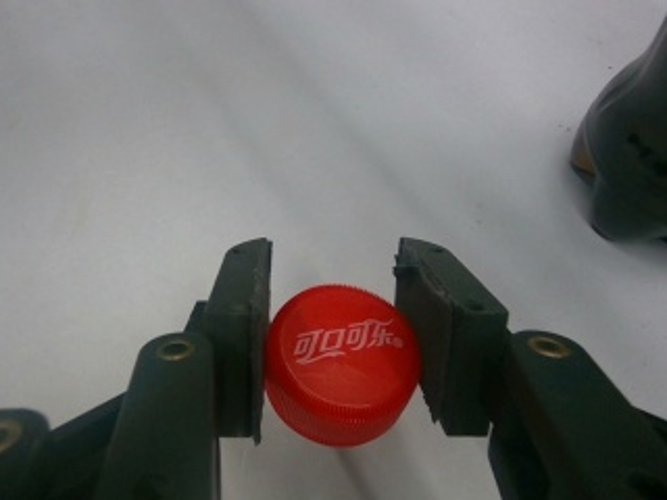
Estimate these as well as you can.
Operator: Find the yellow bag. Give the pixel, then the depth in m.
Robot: I don't see the yellow bag anywhere in the frame.
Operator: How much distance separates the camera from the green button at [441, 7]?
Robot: I'd need a view that shows the green button, and this one doesn't.
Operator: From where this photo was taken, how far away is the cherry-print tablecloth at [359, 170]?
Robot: No cherry-print tablecloth in view, so I can't say.
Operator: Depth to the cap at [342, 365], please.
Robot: 0.081 m
